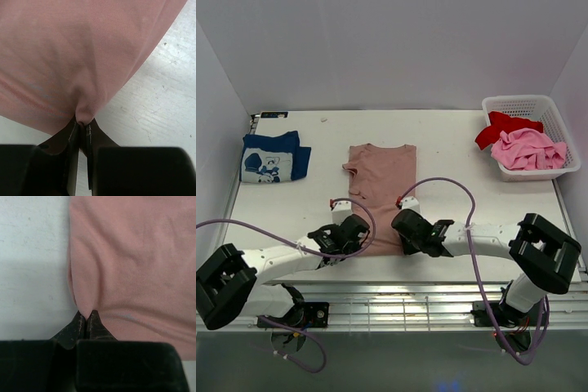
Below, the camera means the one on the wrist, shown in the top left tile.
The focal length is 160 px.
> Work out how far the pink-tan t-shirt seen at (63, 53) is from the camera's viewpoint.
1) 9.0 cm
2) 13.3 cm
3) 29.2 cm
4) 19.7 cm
2
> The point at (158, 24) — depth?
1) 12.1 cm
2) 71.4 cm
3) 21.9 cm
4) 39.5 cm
1
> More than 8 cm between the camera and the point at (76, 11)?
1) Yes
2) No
1
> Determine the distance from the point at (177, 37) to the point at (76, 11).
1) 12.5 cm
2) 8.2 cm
2
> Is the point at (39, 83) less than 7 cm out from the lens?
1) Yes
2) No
2
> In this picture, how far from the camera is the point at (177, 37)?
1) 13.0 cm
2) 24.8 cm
1
